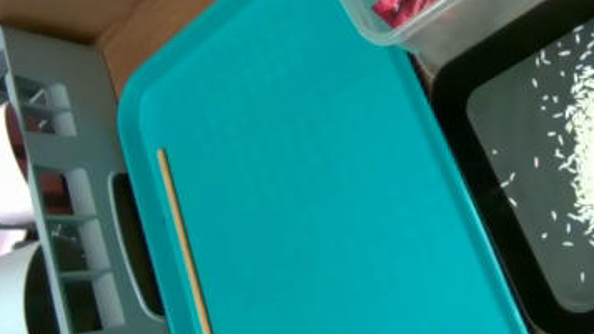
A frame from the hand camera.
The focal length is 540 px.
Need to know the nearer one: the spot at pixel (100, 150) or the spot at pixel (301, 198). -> When the spot at pixel (100, 150) and the spot at pixel (301, 198) are compared by distance to the camera, the closer is the spot at pixel (301, 198).
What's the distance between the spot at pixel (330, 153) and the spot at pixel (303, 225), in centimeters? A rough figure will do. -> The spot at pixel (330, 153) and the spot at pixel (303, 225) sit about 6 cm from each other.
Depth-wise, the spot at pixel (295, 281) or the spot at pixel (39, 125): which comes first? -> Measured from the camera, the closer of the spot at pixel (295, 281) and the spot at pixel (39, 125) is the spot at pixel (295, 281).
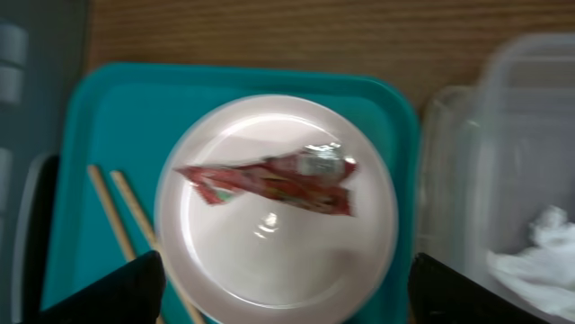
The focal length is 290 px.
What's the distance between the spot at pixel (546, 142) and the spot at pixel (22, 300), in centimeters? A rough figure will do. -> The spot at pixel (546, 142) and the spot at pixel (22, 300) sit about 43 cm from each other.
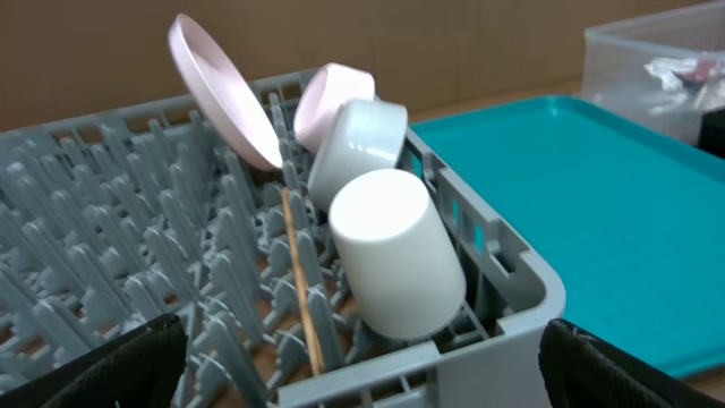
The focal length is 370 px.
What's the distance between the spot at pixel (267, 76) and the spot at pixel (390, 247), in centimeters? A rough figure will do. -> The spot at pixel (267, 76) and the spot at pixel (390, 247) sit about 44 cm from each other.
